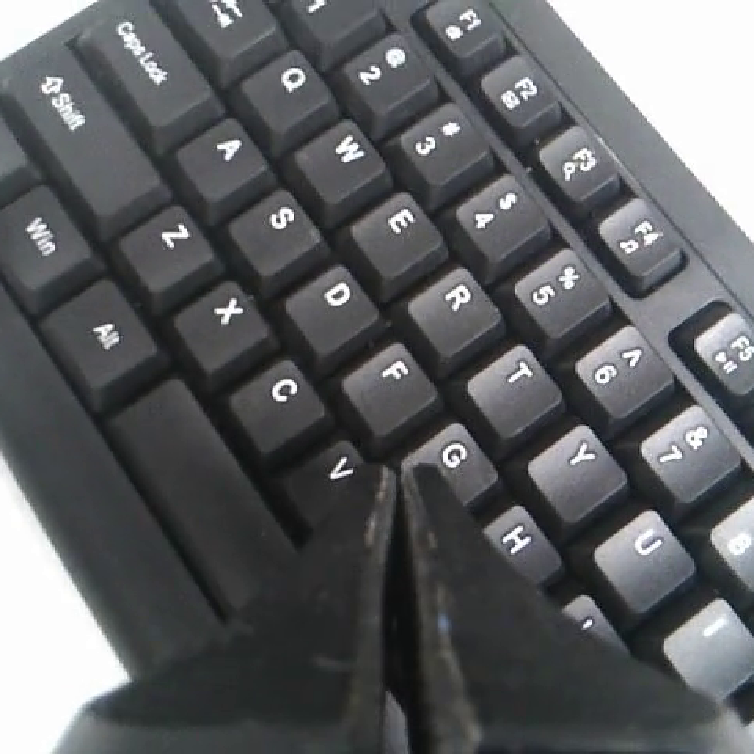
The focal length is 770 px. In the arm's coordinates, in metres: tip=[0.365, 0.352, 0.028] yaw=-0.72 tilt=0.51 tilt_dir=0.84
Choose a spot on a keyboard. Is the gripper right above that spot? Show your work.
Keyboard: at (358, 237)
Going straight down, the gripper lands at: (392, 547)
Offset right in the image ~ -0.007 m
Offset up in the image ~ 0.058 m
Image right, in the arm's axes = (cos(yaw), sin(yaw)) = (cos(-0.72), sin(-0.72)) = (0.752, -0.659)
Image up, in the arm's axes = (-sin(yaw), cos(yaw)) = (0.659, 0.752)
Move = offset right * image right + offset up * image up = -0.007 * (0.752, -0.659) + 0.058 * (0.659, 0.752) = (0.033, 0.048) m
Target = tip + move = (0.365, 0.352) + (0.033, 0.048) = (0.398, 0.400) m
Distance to move = sqrt(0.033**2 + 0.048**2) = 0.058 m
Lined up (within 0.02 m)? 0.058 >= 0.02, so no
